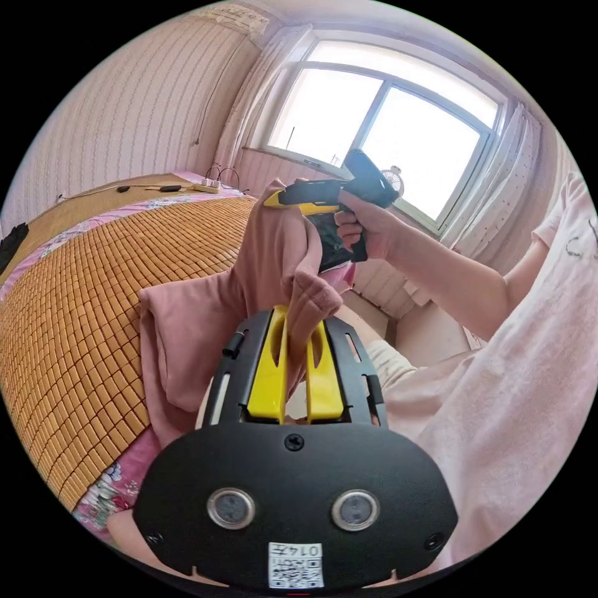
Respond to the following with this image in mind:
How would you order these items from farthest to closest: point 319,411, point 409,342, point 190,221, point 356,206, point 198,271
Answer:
point 409,342 > point 190,221 > point 198,271 > point 356,206 > point 319,411

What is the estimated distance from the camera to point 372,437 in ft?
0.150

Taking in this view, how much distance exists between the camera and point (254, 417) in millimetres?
59

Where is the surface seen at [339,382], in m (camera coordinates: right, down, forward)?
(0.017, 0.034, 0.072)

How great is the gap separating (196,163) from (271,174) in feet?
2.856

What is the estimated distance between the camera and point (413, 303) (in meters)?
1.397

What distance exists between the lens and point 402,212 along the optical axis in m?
1.138

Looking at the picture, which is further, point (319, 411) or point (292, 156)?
point (292, 156)

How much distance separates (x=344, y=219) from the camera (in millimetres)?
219

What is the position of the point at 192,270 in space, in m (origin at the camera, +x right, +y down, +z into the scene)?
(-0.294, -0.091, 0.414)

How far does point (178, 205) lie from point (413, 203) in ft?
5.436

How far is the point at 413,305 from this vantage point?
1.401 metres

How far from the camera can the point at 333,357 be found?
85mm

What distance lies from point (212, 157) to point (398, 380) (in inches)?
94.27

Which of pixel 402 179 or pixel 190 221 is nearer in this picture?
pixel 190 221

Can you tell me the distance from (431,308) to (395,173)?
106.7 centimetres

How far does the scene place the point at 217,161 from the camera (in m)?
1.378

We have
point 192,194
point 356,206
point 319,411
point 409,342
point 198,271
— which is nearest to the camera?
point 319,411

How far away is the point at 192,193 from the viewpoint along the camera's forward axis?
0.837 meters

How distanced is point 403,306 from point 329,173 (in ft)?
4.456

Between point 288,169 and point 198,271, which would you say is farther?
point 288,169

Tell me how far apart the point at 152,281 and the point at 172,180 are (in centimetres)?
124.4

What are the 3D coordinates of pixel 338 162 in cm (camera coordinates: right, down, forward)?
(33.5, -129.4, 128.6)
